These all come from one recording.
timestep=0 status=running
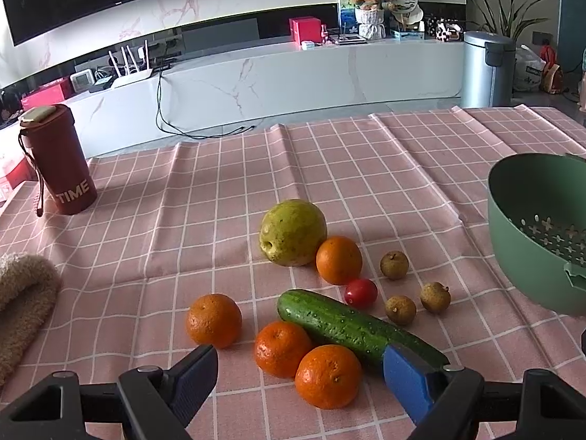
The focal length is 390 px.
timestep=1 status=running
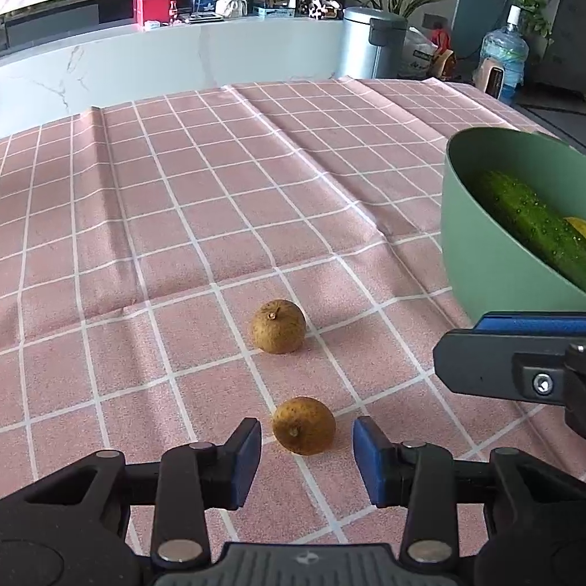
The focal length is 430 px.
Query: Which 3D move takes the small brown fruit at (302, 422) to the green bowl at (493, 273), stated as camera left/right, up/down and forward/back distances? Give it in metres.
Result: Right by 0.086 m, then up by 0.062 m, then forward by 0.015 m.
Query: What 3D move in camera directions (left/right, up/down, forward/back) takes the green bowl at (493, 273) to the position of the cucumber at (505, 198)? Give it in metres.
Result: Right by 0.033 m, then up by 0.052 m, then forward by 0.046 m.
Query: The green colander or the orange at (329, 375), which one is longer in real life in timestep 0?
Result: The green colander.
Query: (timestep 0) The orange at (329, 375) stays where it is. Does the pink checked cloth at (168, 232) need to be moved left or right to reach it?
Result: Right.
